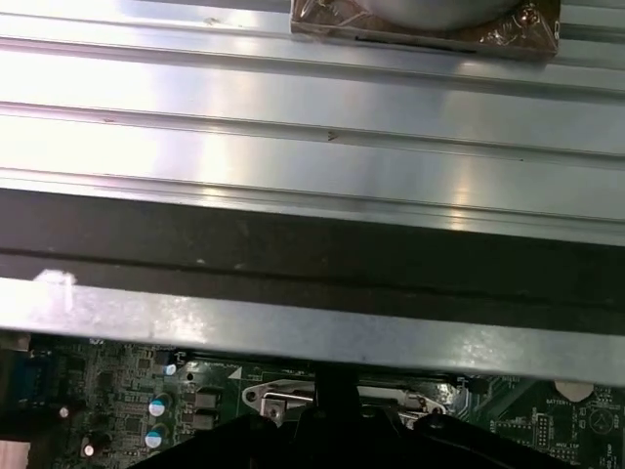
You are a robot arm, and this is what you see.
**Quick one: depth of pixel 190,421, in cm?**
19.3 cm

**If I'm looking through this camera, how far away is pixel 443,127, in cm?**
23.1 cm

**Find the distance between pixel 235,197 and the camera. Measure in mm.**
227 mm

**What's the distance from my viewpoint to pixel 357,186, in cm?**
22.7 cm

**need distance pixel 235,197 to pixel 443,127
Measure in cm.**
13.0 cm

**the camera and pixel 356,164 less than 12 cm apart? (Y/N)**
N

